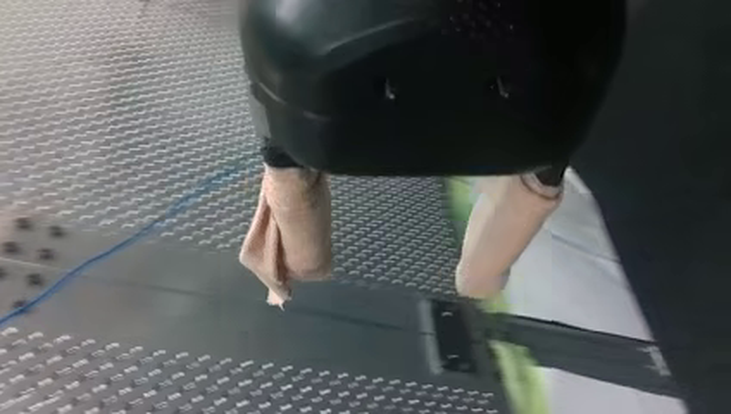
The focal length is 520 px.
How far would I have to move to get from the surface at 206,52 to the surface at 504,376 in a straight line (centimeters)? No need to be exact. 65
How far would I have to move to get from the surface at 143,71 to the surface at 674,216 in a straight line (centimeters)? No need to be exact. 91
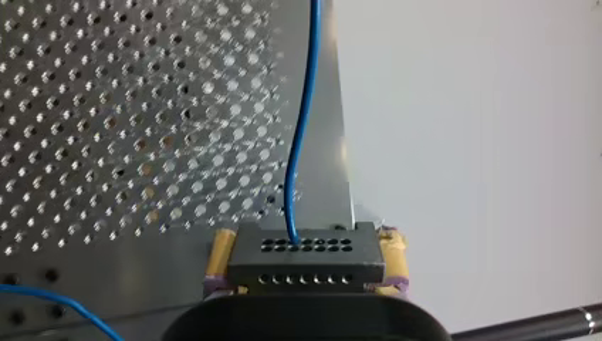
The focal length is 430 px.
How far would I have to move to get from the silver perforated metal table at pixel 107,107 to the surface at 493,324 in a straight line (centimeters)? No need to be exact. 44
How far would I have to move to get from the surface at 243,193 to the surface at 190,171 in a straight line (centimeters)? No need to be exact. 5
